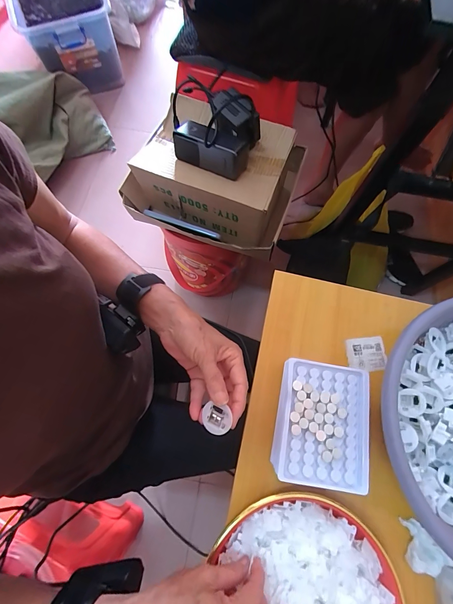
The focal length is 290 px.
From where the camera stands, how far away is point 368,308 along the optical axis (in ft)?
1.48

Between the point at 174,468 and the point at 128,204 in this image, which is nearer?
the point at 174,468

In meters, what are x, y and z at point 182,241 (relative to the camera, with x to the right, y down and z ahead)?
(-0.097, -0.136, 0.657)

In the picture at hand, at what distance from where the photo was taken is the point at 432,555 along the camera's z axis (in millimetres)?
336

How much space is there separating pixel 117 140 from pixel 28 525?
4.057ft

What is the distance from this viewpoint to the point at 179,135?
494 mm

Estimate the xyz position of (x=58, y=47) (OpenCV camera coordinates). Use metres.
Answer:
(-0.549, -0.835, 0.970)

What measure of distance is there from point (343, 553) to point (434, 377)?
0.22m

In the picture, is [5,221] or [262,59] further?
[262,59]

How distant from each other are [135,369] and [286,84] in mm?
686

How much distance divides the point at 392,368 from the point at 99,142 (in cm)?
119.9

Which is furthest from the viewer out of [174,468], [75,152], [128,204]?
[75,152]

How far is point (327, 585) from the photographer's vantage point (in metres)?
0.30

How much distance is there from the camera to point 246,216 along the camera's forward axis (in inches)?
20.21

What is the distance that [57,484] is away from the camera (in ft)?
1.20

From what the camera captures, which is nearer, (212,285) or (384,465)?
(384,465)

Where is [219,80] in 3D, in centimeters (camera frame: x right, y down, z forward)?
(-1.5, -48.7, 63.6)

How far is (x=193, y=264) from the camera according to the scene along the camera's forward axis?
75.0cm

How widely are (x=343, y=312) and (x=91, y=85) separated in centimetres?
128.6

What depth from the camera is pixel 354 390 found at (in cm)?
34.5

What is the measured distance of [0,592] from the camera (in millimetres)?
273

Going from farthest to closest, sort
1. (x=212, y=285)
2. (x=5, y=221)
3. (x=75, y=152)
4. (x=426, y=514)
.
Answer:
(x=75, y=152), (x=212, y=285), (x=426, y=514), (x=5, y=221)

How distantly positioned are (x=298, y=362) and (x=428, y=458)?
184 millimetres
